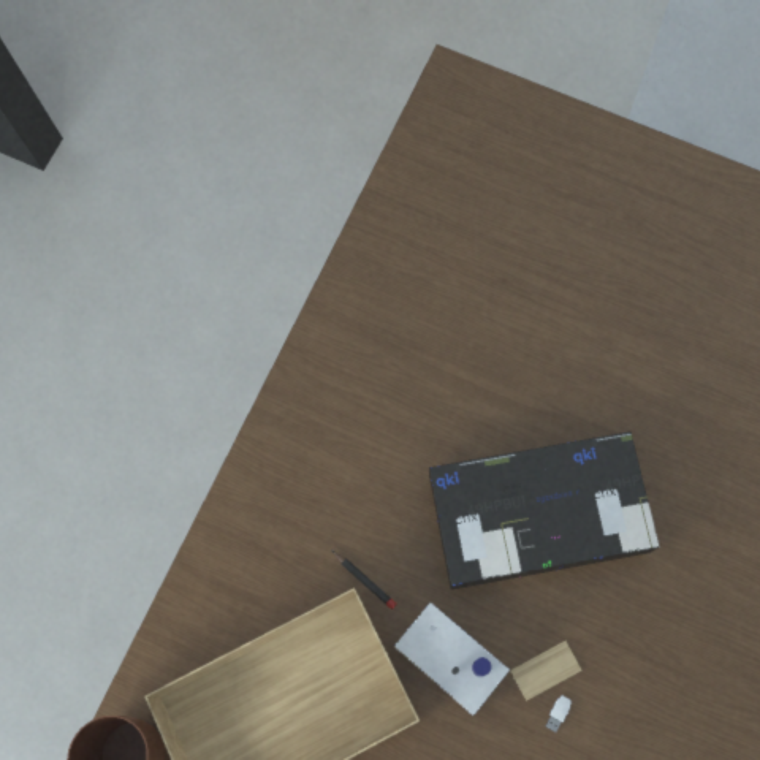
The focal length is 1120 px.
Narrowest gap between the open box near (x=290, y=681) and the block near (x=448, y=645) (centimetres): 1.0 cm
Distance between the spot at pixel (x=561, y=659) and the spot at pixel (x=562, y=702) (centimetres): 4.3 cm
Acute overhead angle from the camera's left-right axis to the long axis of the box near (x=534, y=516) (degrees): 10 degrees
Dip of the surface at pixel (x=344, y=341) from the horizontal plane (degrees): 0 degrees
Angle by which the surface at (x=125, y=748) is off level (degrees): 0 degrees
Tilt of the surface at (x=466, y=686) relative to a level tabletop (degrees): 0 degrees
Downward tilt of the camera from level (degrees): 73 degrees
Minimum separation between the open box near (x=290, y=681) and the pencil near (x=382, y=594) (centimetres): 1.1 cm
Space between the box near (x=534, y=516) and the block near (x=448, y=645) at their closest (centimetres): 2.6 cm
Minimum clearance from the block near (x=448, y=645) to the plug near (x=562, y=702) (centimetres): 5.8 cm
